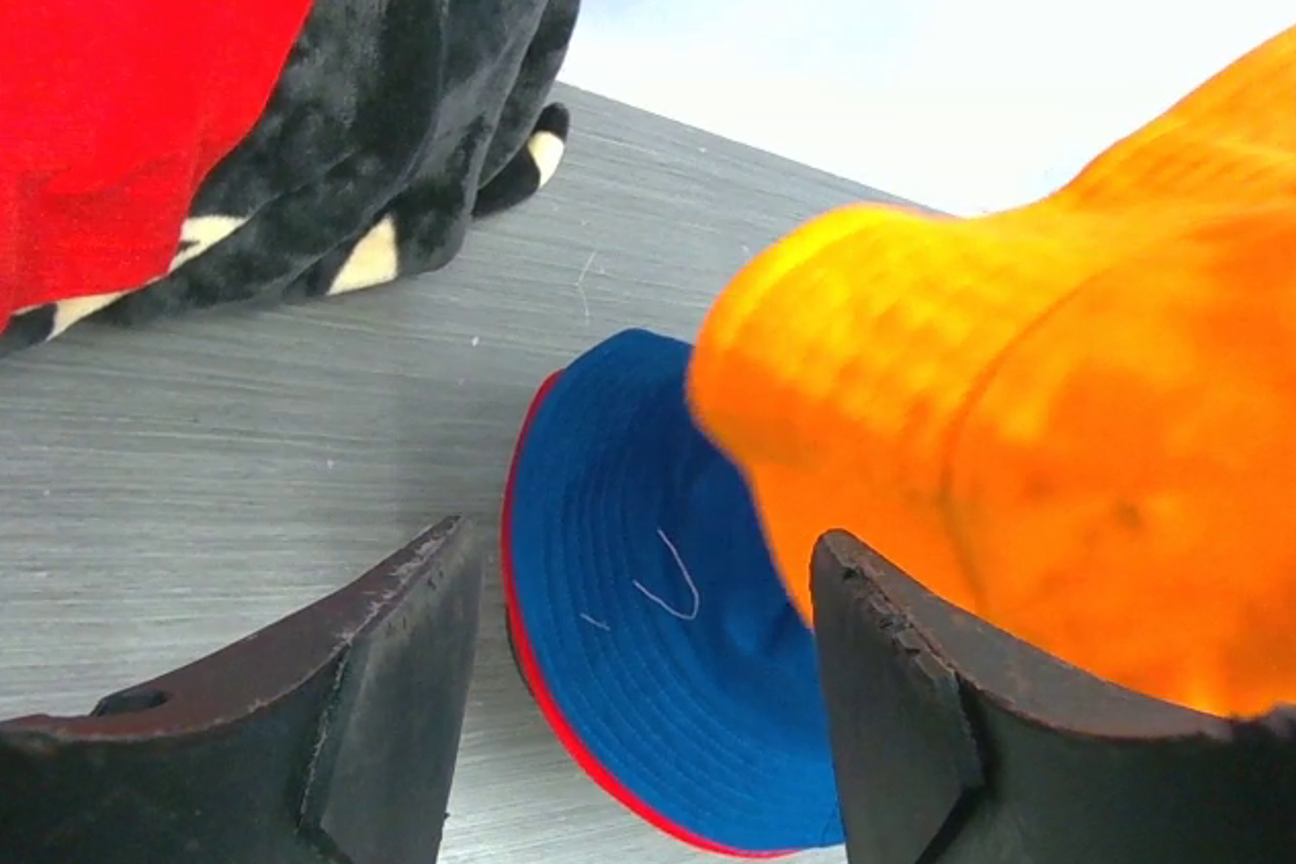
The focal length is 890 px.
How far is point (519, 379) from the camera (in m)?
0.512
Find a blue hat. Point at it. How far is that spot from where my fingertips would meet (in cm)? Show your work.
Where the fingertips would meet: pixel (640, 543), depth: about 14.9 cm
Blue hat: pixel (664, 648), depth: about 32.9 cm
Ahead = object depth - fingertip depth = 32.9 - 14.9 = 18.0 cm
Right of the fingertips: about 0.6 cm
Down from the fingertips: about 6.0 cm
Total distance = sqrt(ahead^2 + right^2 + down^2) = sqrt(18.0^2 + 0.6^2 + 6.0^2) = 19.0 cm
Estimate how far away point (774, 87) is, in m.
0.682
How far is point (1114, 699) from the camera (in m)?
0.074
